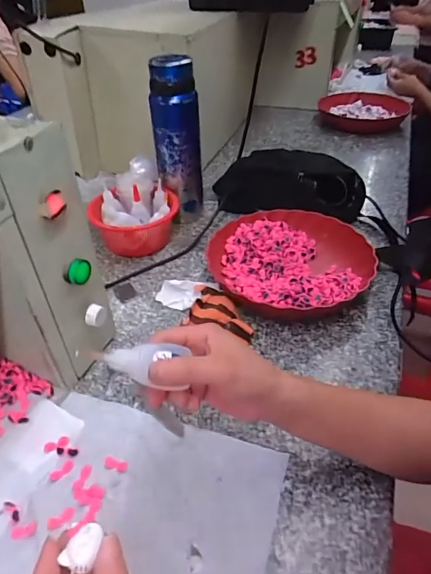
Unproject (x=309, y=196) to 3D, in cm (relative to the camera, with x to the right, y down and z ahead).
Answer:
(17.1, -16.4, 75.4)

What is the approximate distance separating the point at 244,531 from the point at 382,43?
2.186 metres

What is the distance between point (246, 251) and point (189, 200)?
0.557 ft

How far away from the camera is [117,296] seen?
631mm

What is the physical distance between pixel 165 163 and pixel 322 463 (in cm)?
53.4

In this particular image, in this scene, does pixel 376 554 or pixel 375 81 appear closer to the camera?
pixel 376 554

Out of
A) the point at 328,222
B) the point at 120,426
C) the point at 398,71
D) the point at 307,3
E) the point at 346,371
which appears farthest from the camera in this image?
the point at 398,71

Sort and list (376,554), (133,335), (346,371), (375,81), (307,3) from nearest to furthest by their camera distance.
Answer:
(376,554) < (346,371) < (133,335) < (307,3) < (375,81)

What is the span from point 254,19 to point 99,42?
0.423 meters

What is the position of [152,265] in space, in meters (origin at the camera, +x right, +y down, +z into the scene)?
(-0.104, -0.035, 0.690)

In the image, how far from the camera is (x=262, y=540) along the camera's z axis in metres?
0.370

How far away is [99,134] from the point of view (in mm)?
1081

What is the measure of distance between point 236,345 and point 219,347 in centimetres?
1.4

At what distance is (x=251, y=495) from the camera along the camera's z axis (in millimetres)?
400

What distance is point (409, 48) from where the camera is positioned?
201.0 cm

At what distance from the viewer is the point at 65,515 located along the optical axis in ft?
1.276

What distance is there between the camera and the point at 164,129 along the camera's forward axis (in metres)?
0.694

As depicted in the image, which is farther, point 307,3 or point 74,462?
point 307,3

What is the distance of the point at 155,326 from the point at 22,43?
1.835 feet

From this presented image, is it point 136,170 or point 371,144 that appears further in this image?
point 371,144

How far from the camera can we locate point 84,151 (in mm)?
1119

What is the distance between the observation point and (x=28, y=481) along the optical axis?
41.2cm

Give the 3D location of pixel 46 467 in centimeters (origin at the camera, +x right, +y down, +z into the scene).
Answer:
(-17.2, 18.3, 42.3)
